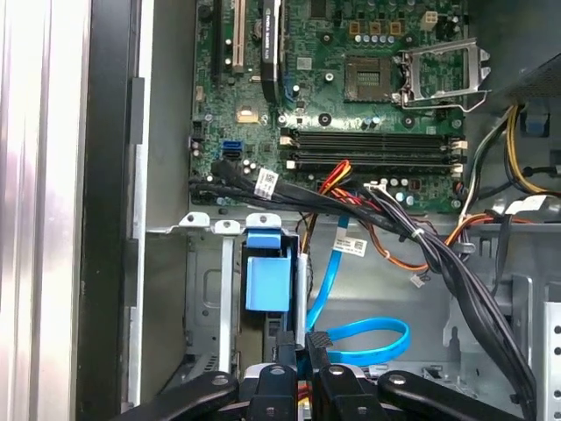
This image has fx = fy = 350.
What's the camera's distance to the spot at pixel column 250, row 354?
Around 175 mm.
How far from the camera would you say the spot at pixel column 429, row 136 is?
Around 304 mm.
is the spot at pixel column 85, row 315 closer than 200 mm to the camera
Write 1 for yes and 0 for no.
1
Give me the range from the camera to the spot at pixel column 423, row 348.
Around 322 mm.
How far away from the viewer does the spot at pixel column 409, row 17 sit?
Around 314 mm.
Give me the depth of the spot at pixel column 479, row 110.
Around 314 mm.
How far off is the spot at pixel column 256, row 127 from whoever took this picture?
Around 315 mm.
The spot at pixel column 479, row 110 is how far from the spot at pixel column 423, row 348?
Around 225 mm.
